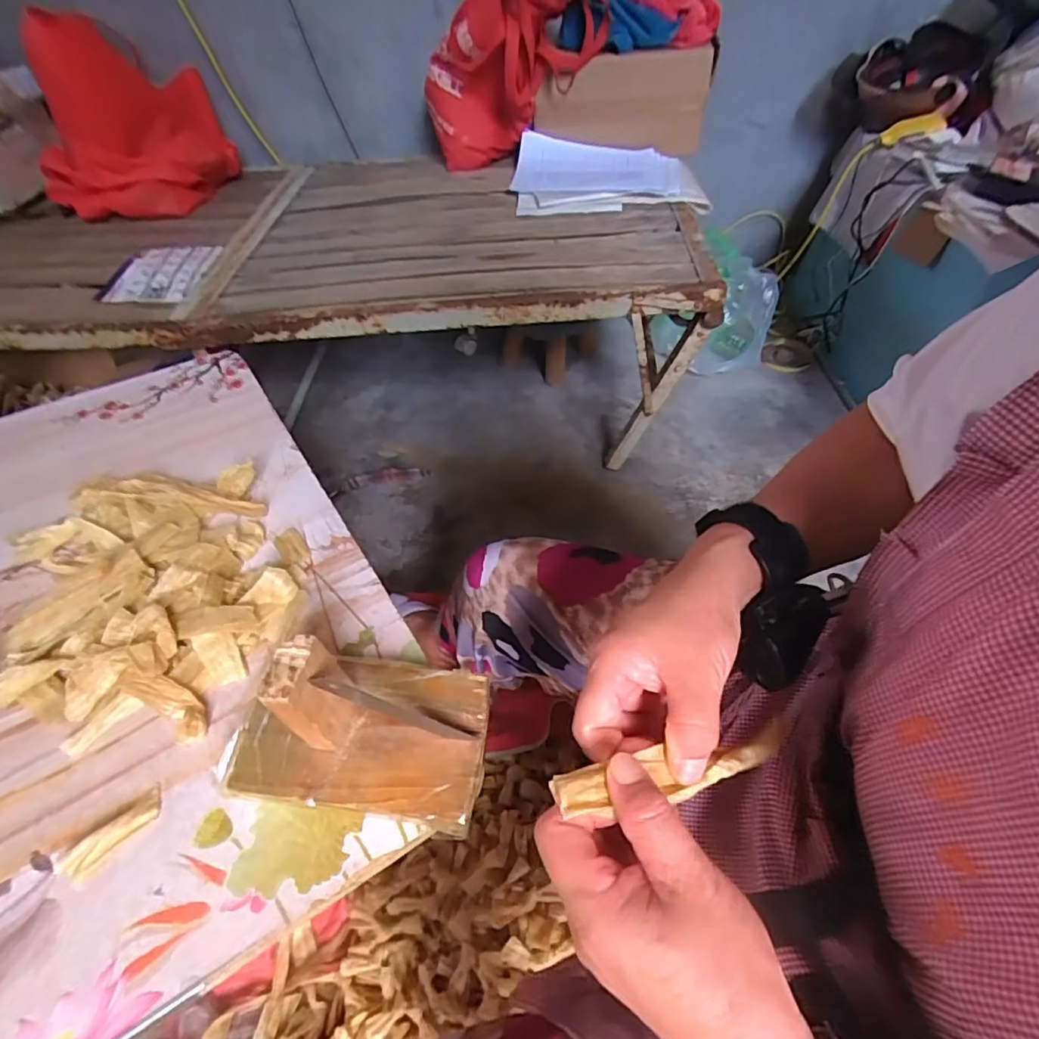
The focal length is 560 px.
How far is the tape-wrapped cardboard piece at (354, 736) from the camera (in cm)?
31.4
